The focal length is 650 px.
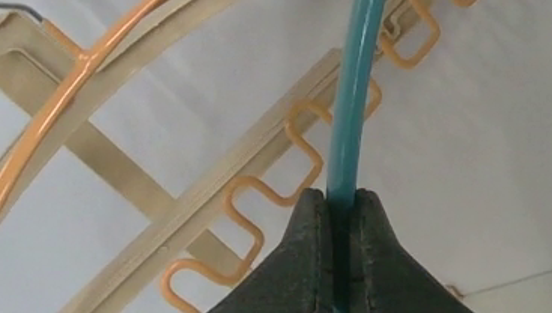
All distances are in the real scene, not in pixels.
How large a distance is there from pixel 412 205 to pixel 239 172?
0.25m

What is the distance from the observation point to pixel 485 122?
1.744 ft

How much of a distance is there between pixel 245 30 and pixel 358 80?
397 millimetres

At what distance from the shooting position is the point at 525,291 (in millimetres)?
640

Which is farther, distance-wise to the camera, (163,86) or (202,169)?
(202,169)

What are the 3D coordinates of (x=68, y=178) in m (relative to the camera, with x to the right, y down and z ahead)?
(-0.212, 0.022, 0.703)

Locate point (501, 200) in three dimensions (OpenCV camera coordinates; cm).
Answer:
(21.2, 4.2, 58.9)

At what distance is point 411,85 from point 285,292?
453 millimetres

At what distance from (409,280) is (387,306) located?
0.42 inches

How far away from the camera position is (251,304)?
85 mm

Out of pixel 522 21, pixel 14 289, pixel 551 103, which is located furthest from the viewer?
pixel 14 289

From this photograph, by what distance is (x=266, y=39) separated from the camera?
1.704 ft

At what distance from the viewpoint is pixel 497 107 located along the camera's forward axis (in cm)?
51.8

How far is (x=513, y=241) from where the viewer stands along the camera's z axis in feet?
2.05

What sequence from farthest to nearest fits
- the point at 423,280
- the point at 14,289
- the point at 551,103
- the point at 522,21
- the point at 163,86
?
the point at 14,289 > the point at 163,86 > the point at 551,103 > the point at 522,21 > the point at 423,280

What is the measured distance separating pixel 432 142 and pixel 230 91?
18.1 cm

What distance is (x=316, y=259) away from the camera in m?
0.10

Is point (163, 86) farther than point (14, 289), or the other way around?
point (14, 289)

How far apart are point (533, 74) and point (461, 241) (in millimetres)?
215

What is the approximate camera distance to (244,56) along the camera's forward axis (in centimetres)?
53.6

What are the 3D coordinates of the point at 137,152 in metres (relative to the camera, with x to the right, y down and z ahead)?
(-0.131, -0.004, 0.647)

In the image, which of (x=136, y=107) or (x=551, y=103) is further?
(x=136, y=107)

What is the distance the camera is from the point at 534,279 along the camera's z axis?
643 mm
